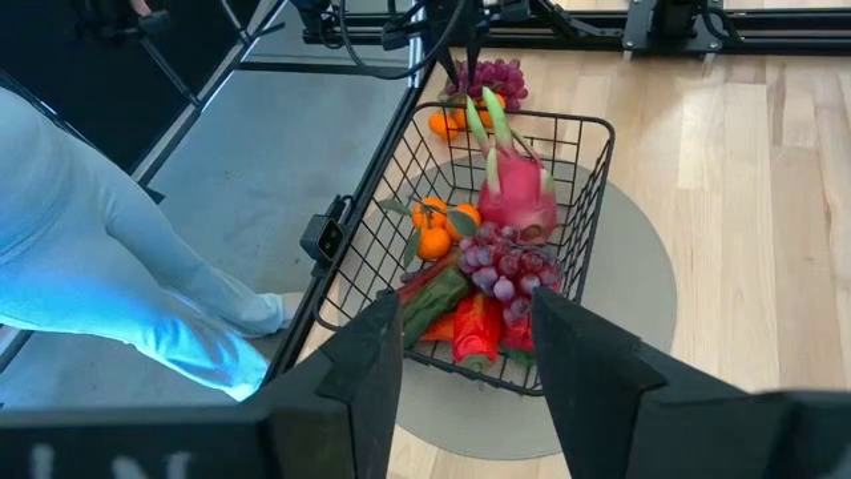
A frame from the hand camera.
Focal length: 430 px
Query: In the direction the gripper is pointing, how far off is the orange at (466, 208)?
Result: 36 centimetres
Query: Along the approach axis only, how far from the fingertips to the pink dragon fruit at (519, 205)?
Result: 33 centimetres
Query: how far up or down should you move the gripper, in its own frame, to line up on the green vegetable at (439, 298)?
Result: 15 centimetres down
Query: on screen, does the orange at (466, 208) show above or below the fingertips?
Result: above
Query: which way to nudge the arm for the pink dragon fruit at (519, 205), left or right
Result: right
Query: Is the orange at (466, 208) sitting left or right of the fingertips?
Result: right
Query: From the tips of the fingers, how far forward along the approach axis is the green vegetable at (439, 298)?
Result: 28 centimetres
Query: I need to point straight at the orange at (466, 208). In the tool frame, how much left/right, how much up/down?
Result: 4 centimetres right / 8 centimetres down
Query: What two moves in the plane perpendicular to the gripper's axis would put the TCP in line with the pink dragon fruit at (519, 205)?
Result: 9 centimetres right / 7 centimetres down
